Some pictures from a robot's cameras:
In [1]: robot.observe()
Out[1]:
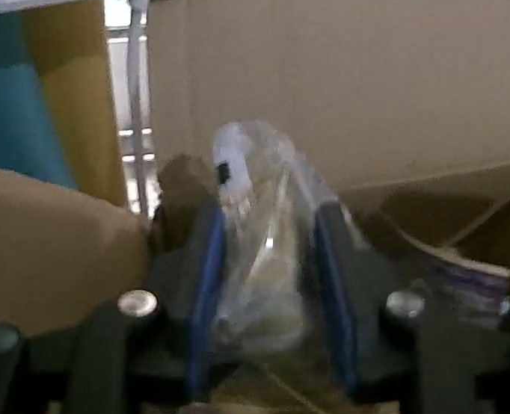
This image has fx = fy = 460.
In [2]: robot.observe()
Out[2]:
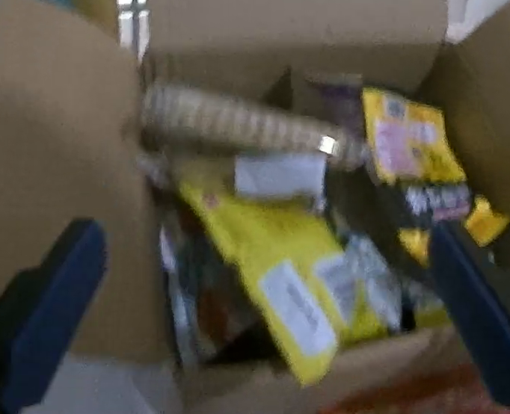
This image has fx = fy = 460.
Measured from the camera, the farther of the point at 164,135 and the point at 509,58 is the point at 509,58.
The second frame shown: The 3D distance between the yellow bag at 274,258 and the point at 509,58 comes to 25.6 centimeters.
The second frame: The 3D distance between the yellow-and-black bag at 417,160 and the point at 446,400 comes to 18.9 centimeters.
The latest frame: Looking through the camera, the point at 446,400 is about 28.6 centimeters away.
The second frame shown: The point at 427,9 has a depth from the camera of 35.6 centimeters.
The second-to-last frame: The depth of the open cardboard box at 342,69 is 23.3 centimeters.
